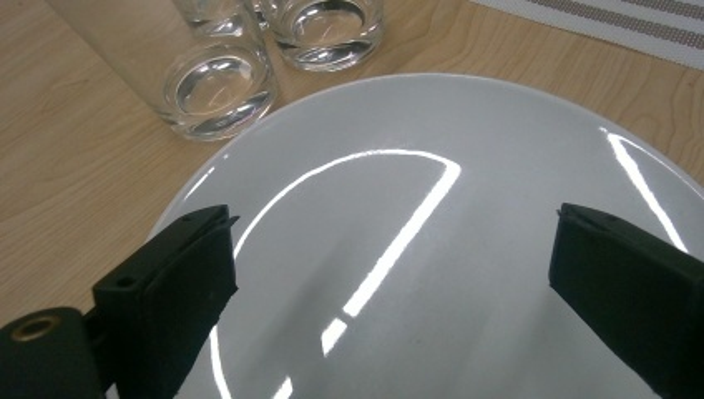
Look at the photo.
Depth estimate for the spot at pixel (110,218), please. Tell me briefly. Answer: Somewhere near 16.9 centimeters.
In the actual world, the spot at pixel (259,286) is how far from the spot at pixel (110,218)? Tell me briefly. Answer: Roughly 9.0 centimeters in a straight line.
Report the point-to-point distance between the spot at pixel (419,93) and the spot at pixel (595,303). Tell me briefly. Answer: Estimated: 10.4 centimeters.
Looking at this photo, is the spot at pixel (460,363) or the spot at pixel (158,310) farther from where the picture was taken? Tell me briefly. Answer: It's the spot at pixel (460,363).
